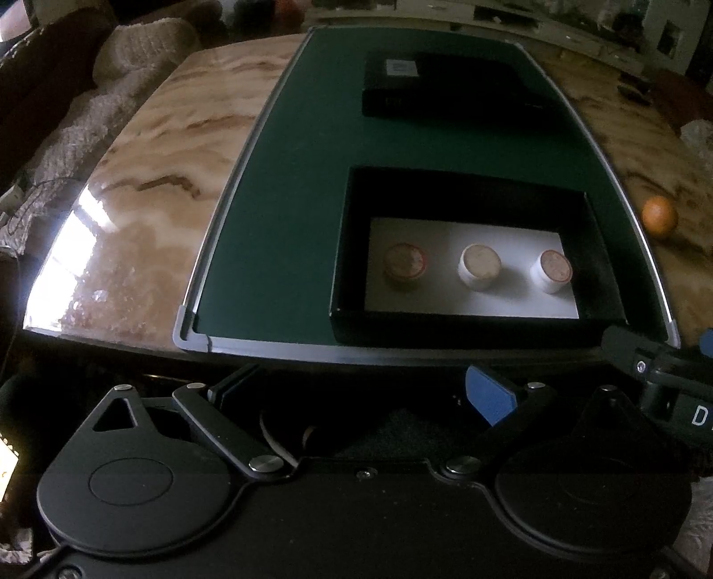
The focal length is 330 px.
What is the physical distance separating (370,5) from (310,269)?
6.409 feet

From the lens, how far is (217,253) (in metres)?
0.34

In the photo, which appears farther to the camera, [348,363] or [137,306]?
[137,306]

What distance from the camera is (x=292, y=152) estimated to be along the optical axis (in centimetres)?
41.0

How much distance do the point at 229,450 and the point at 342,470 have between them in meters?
0.03

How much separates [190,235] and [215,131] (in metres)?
0.23

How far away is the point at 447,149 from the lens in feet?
1.34

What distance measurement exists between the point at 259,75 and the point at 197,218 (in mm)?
399

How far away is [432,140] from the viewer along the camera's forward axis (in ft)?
1.37

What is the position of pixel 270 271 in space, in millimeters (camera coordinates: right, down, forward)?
(-93, -17, 324)

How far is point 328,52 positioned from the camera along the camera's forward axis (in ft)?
1.89

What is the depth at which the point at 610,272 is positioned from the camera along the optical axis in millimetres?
256

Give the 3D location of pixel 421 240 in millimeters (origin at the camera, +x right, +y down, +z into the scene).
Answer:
(58, -49, 335)

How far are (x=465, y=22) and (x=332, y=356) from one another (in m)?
2.07

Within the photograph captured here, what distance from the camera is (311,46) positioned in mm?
598

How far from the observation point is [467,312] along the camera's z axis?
0.30 metres

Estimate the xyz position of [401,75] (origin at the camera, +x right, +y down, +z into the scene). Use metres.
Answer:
(0.056, -0.320, 0.426)

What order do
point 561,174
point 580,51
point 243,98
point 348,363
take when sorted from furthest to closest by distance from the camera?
point 580,51, point 243,98, point 561,174, point 348,363

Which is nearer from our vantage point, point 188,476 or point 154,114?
point 188,476

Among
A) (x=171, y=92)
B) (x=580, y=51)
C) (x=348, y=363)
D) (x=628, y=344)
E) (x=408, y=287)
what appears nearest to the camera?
(x=628, y=344)

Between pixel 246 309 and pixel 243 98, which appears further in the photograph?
pixel 243 98

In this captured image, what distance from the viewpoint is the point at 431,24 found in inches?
58.01

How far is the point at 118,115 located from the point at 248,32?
1.27m
